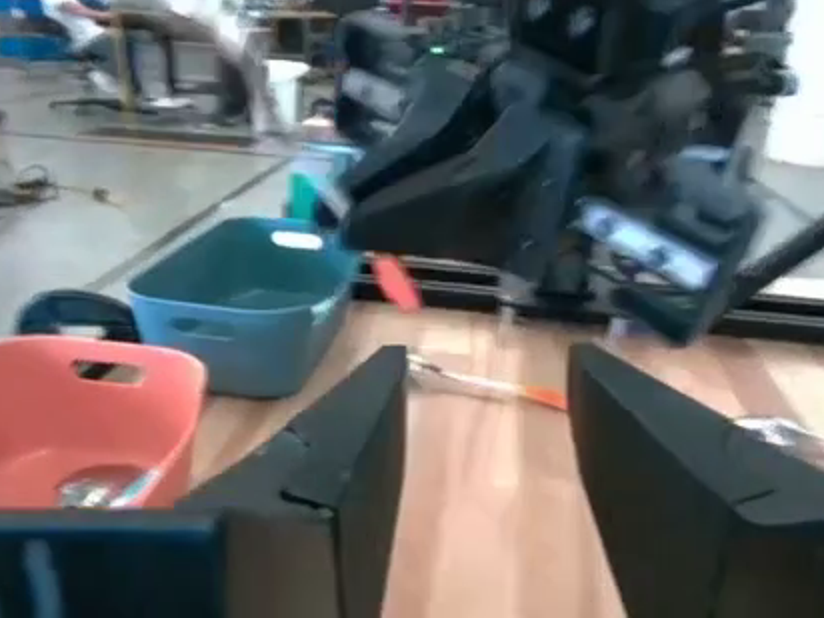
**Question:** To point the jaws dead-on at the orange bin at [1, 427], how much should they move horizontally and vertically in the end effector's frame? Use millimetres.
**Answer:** Left by 273 mm, down by 169 mm.

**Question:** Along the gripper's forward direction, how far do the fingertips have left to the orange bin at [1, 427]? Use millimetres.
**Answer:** Roughly 233 mm.

